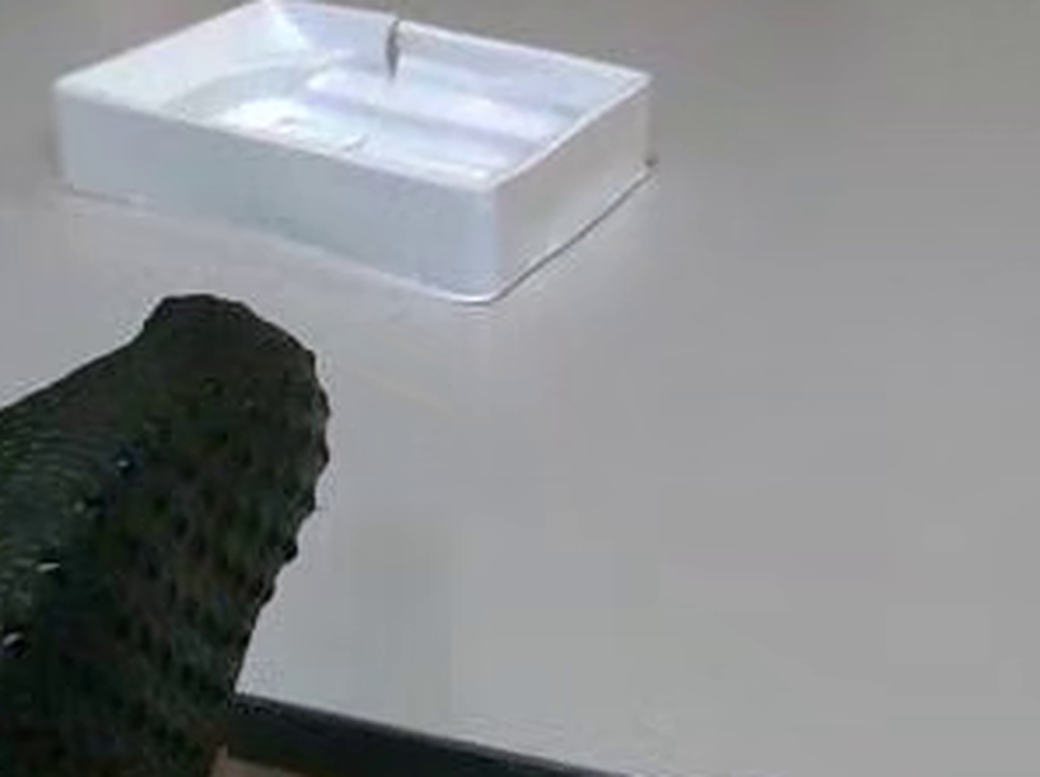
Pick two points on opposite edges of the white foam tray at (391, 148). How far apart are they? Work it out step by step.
Physical size ≈ 17.0 cm
Endpoints: (68, 74), (617, 200)
Apparent size = sqrt((617 - 68)^2 + (200 - 74)^2) = 563 px
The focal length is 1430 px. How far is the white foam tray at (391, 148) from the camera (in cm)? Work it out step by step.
Distance = focal length * physical size / apparent size = 1430 * 17.0 / 563 = 43.2 cm
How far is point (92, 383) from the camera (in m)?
0.084
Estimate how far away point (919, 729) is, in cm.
24.4
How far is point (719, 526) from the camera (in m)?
0.293
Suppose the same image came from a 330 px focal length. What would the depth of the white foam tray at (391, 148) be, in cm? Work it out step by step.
Distance = focal length * physical size / apparent size = 330 * 17.0 / 563 = 10.0 cm
